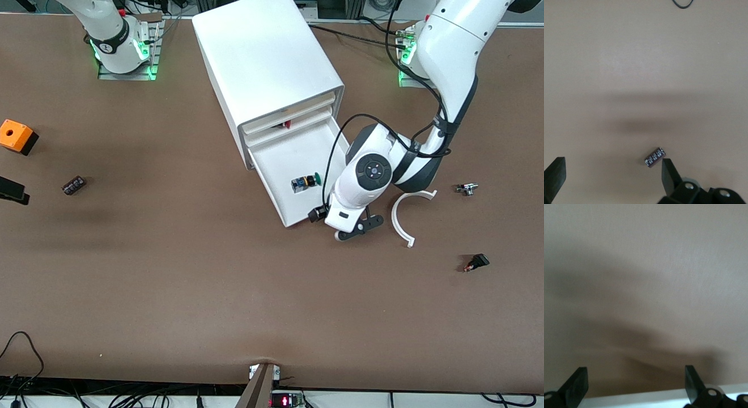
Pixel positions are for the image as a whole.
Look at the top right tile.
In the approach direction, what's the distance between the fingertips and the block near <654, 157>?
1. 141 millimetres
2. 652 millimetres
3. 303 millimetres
3
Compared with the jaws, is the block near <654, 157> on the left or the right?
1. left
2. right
2
